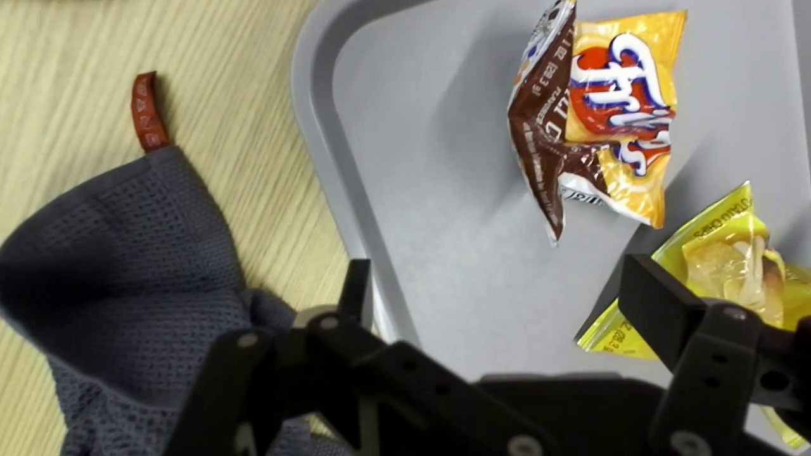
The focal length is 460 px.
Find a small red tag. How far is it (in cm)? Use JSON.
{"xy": [150, 130], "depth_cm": 23.8}
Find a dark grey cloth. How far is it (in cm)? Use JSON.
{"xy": [125, 292], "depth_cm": 24.4}
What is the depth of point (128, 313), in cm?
23.2
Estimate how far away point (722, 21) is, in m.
0.266
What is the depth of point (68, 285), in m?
0.230
